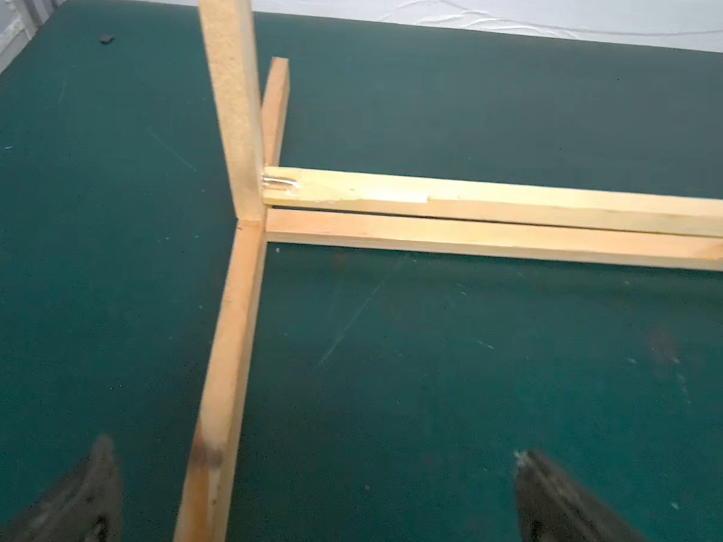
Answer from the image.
[INFO] 3D distance between the spot at column 185, row 286 and the spot at column 221, row 499: 92 mm.
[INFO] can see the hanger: 0.
[INFO] closest to lens, the spot at column 421, row 55 or the spot at column 468, row 331: The spot at column 468, row 331.
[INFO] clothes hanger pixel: No clothes hanger visible.
[INFO] the dark green worktop located at column 558, row 394 depth from viewpoint: 187 mm.
